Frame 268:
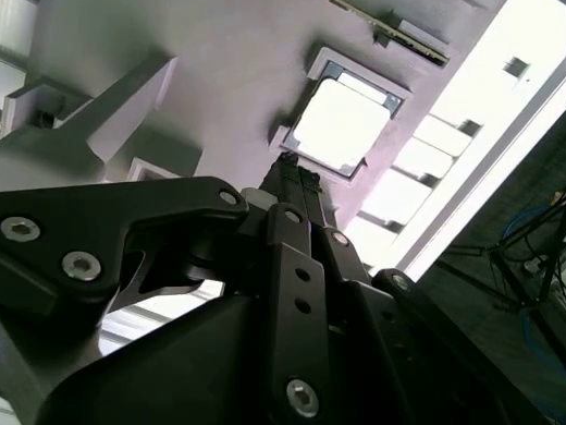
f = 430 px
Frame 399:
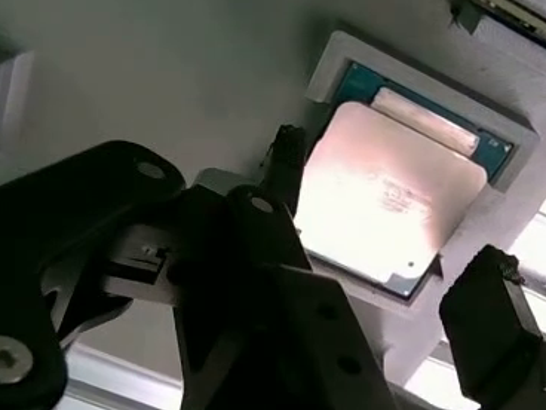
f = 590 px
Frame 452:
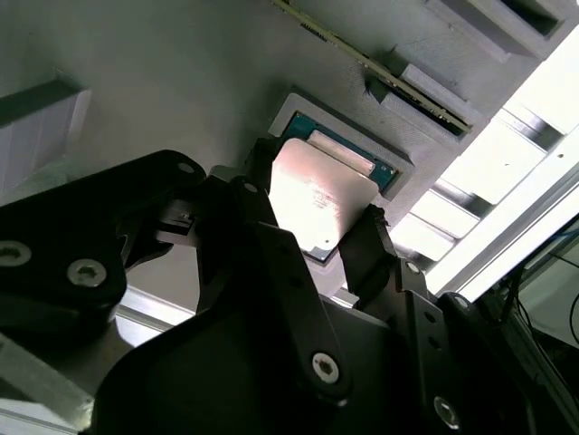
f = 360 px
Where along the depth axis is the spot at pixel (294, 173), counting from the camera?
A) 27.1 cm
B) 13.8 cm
B)
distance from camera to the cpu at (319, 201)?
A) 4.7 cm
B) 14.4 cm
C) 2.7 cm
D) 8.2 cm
B)
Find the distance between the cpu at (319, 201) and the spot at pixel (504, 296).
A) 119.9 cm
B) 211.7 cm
A)
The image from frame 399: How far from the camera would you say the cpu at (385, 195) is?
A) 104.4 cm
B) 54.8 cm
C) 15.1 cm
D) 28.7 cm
C)
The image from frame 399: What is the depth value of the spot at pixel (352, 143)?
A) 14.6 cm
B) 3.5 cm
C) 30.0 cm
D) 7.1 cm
A)
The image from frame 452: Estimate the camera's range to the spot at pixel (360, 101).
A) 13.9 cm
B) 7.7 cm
A)
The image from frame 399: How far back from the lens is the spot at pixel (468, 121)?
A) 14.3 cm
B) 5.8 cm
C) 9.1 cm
A)
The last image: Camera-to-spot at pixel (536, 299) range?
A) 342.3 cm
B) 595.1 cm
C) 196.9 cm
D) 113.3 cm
D)
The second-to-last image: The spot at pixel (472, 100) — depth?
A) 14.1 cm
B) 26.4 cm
A)
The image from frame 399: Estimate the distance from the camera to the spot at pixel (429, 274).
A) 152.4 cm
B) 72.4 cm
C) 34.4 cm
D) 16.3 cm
D)
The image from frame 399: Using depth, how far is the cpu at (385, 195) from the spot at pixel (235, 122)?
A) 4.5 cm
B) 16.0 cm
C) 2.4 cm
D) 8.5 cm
A)
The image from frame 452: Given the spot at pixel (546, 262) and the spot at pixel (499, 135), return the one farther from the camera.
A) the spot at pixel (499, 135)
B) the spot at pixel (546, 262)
B)
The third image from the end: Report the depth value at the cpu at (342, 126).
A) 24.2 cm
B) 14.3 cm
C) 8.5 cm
A)
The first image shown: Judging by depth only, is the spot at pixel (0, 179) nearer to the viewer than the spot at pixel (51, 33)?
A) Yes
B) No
A)
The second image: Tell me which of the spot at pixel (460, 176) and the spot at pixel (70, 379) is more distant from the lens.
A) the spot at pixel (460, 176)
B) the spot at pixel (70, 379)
B)
